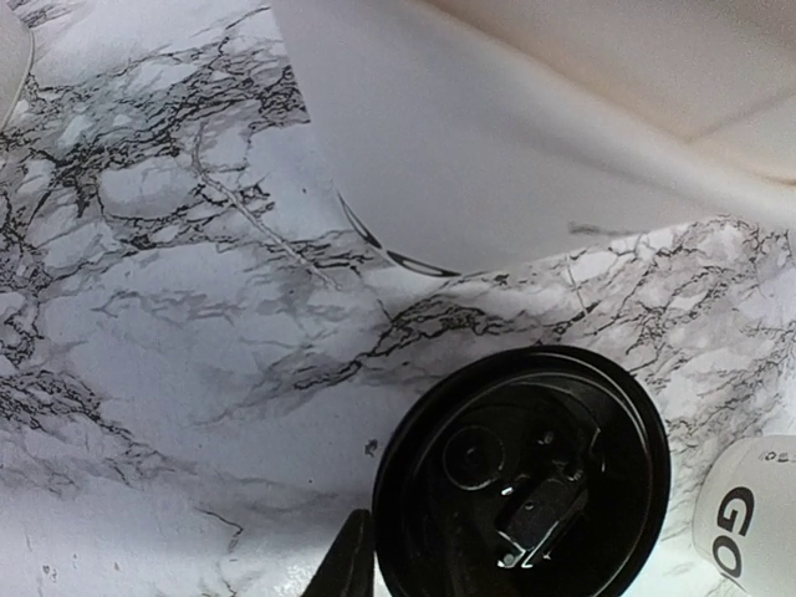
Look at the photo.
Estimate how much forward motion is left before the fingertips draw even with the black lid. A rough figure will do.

2 cm

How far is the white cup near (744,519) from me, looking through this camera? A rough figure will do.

10 cm

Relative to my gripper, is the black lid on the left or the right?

right

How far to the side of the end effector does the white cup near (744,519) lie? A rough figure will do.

right 12 cm

